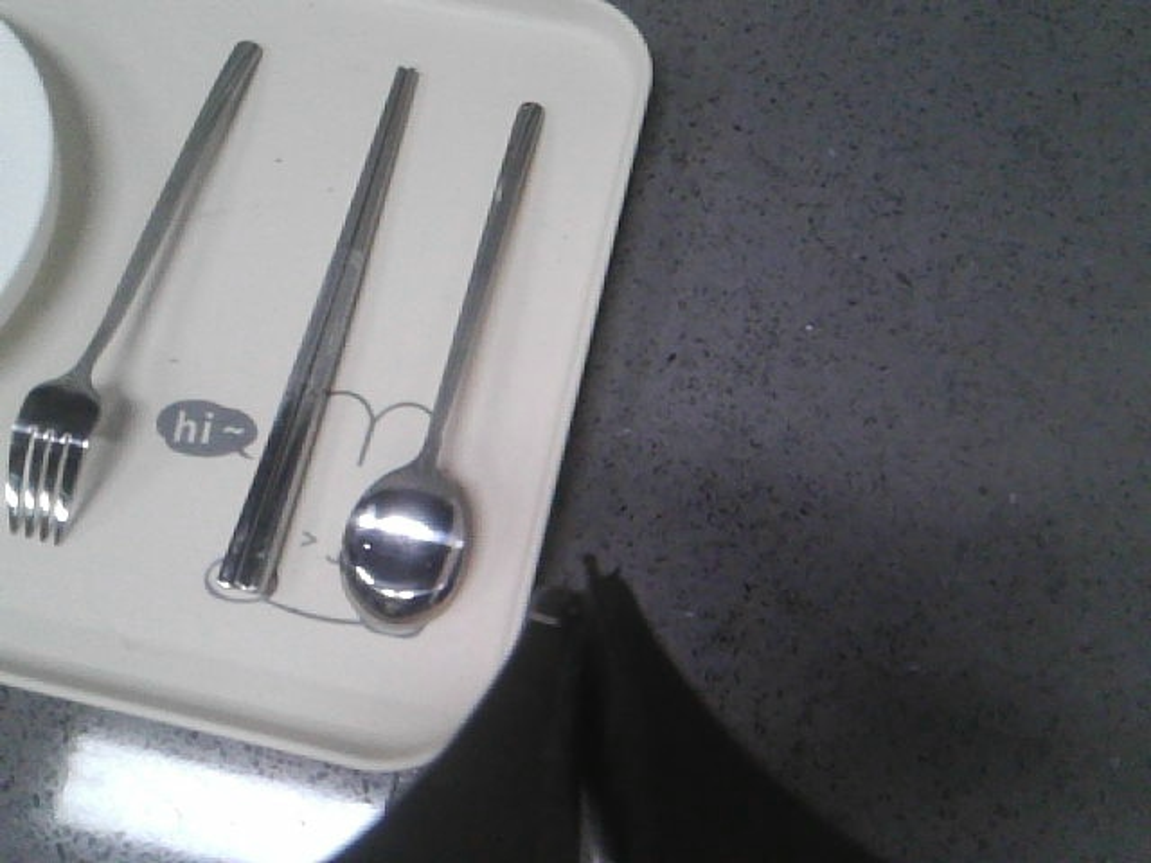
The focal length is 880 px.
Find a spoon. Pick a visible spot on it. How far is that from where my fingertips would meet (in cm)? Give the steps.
Where the fingertips would meet: pixel (592, 653), depth: about 11.7 cm
Spoon: pixel (409, 525), depth: about 26.0 cm
Forward = object depth - fingertip depth = 26.0 - 11.7 = 14.3 cm
Right of the fingertips: about -5.0 cm
Down from the fingertips: about 0.2 cm
Straight-line distance = sqrt(forward^2 + right^2 + down^2) = sqrt(14.3^2 + (-5.0)^2 + 0.2^2) = 15.2 cm
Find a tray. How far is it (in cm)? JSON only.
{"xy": [114, 624], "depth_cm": 26.0}
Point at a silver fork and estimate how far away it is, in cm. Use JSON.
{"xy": [58, 418], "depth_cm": 26.4}
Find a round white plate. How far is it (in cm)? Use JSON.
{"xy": [26, 117], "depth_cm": 29.8}
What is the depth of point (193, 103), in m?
0.315
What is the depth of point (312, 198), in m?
0.303
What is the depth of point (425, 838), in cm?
6.4
